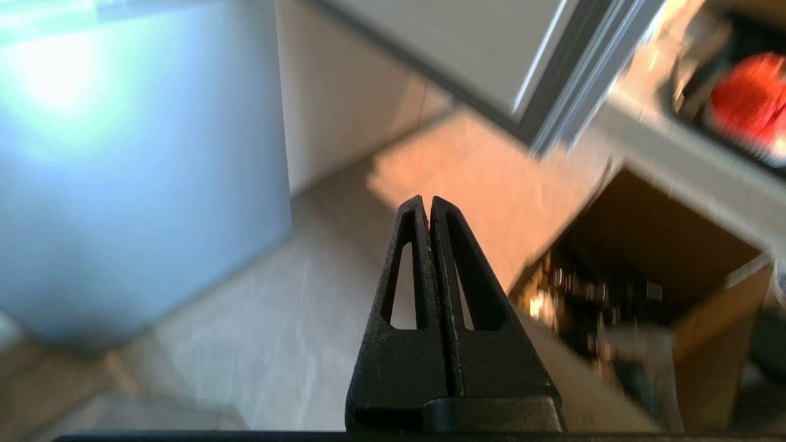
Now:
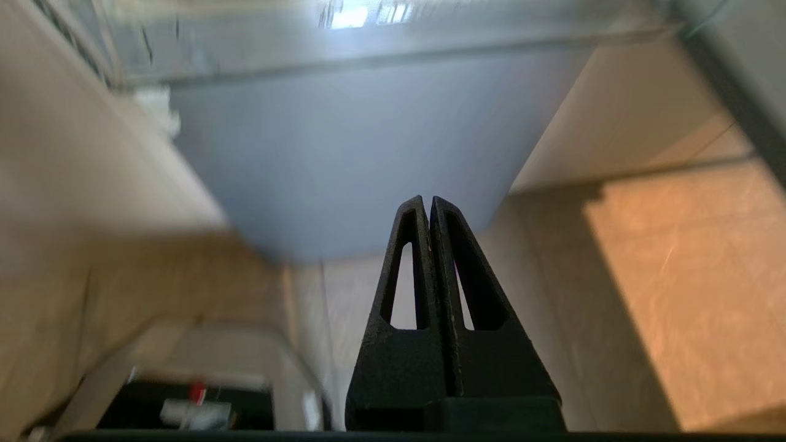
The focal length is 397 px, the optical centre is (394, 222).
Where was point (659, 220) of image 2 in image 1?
[536, 246]
